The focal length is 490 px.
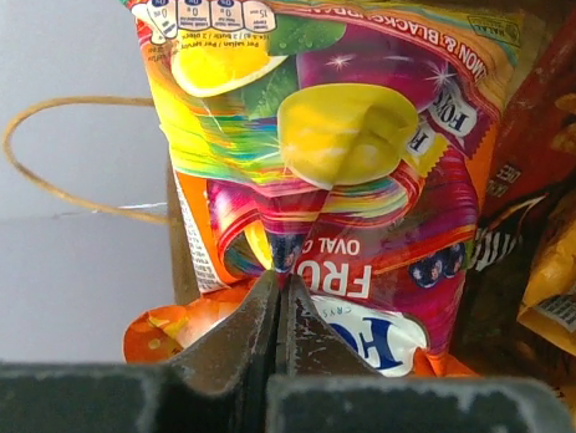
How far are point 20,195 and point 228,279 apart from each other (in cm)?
36.7

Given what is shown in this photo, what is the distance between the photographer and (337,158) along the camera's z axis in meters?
0.138

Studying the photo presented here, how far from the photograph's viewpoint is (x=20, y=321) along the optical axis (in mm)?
417

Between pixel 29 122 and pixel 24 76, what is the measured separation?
0.045 meters

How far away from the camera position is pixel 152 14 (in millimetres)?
141

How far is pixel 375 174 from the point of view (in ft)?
0.471

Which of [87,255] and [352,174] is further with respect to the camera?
[87,255]

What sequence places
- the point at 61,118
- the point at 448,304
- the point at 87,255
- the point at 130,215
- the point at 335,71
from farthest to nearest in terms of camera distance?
the point at 130,215 > the point at 87,255 > the point at 61,118 > the point at 448,304 > the point at 335,71

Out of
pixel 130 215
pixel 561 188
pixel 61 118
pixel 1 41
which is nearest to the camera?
pixel 561 188

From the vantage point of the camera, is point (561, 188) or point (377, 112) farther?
point (561, 188)

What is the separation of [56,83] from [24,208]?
14.6 centimetres

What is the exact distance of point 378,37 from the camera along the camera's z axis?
140 millimetres

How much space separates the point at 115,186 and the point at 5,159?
111 millimetres

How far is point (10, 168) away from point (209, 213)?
33.8cm

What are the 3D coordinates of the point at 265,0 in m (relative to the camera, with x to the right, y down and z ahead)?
(-0.006, -0.063, 0.143)

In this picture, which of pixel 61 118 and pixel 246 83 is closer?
pixel 246 83

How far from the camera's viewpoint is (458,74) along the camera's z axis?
0.479ft

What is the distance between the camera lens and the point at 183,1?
0.141 m

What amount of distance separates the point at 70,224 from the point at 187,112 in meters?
0.406

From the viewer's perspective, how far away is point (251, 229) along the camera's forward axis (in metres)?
0.146

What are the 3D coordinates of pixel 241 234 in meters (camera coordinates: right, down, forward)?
(-0.014, 0.005, 0.148)

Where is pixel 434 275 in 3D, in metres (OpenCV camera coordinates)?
(0.048, 0.019, 0.156)

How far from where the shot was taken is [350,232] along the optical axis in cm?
14.8
